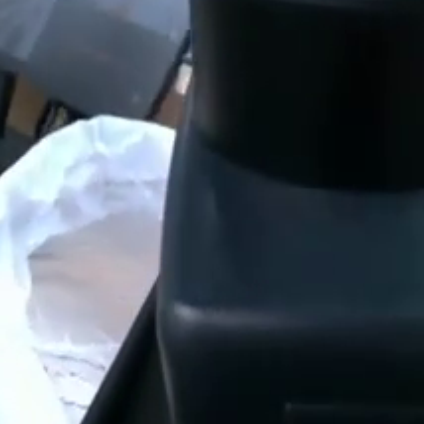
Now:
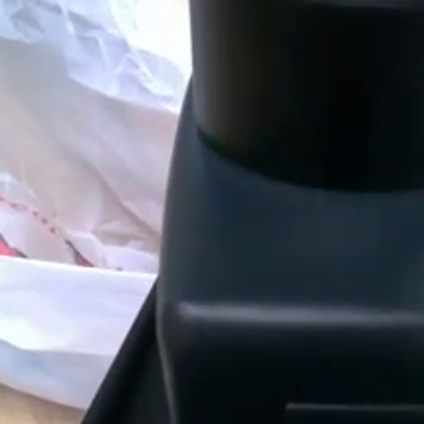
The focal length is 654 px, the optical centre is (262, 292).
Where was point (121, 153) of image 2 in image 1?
hidden
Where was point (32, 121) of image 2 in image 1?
[145, 269]
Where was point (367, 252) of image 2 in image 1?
on the gripper
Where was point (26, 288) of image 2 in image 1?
out of view
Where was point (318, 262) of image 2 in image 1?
on the gripper
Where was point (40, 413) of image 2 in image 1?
out of view
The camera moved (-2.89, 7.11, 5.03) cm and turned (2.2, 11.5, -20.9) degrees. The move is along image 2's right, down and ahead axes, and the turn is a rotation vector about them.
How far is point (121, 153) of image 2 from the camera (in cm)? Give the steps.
Same point in image 1: hidden, so can't triangulate
Depth by eye ≈ 47.9 cm
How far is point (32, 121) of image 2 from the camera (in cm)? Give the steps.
Same point in image 1: (145, 269)
Lens distortion: small
With the camera's turn undone = (145, 269) rotated by (-2.2, -11.5, 20.9) degrees = (18, 226)
Shift in y = 226 - 121 = 105 px
Pixels from centre = 226 - 292 = -66 px
Depth = (focal length × move down - pixels from centre × move ahead) / shift = (654 × 7.11 - (-66) × 5.03) / 105 = (4649.94 - (-331.98)) / 105 = 4981.92 / 105 = 47.4 cm
